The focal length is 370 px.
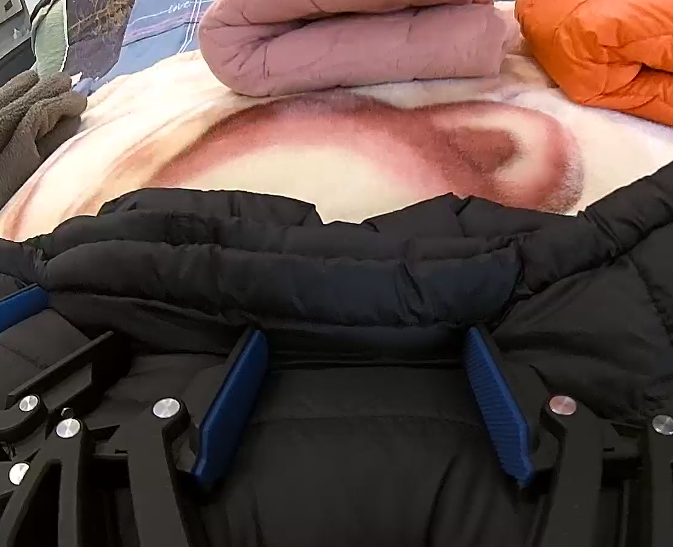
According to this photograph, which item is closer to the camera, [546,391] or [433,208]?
[546,391]

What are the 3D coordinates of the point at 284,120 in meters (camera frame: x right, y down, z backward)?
(-0.034, -0.097, -0.224)

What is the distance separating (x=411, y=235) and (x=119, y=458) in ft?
0.356

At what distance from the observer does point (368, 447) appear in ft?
0.269

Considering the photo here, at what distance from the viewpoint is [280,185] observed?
18.8cm

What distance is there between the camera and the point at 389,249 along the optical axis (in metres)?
0.117

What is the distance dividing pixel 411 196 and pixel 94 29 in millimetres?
1312

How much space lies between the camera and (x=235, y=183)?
19.7cm

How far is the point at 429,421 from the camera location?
8.8 centimetres

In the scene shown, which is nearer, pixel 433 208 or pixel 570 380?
pixel 570 380

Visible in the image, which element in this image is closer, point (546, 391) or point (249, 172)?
point (546, 391)

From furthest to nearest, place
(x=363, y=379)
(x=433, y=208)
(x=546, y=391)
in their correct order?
1. (x=433, y=208)
2. (x=363, y=379)
3. (x=546, y=391)

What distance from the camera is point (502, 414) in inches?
2.96

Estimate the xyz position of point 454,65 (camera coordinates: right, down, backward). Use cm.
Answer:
(7.3, -13.0, -20.0)

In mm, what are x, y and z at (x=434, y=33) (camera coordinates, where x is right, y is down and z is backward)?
(60, -151, -195)

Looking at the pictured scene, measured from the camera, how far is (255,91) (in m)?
0.245

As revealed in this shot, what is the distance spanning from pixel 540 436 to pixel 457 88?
0.211m

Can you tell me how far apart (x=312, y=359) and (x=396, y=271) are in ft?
0.123

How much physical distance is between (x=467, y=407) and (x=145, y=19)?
3.643ft

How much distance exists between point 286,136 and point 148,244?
0.401 feet

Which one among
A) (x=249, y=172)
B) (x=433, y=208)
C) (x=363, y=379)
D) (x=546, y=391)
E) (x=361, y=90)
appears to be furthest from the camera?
(x=361, y=90)

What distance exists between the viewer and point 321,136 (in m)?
0.205

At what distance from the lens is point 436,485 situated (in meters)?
0.071
